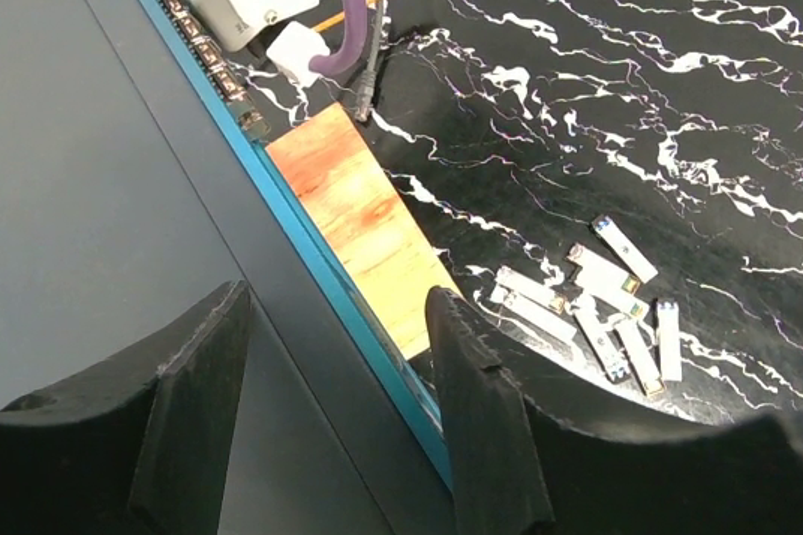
Prompt: Is the gripper going to be short of the wooden board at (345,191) even after moving 19 cm in the direction it points? True or false?
Response: true

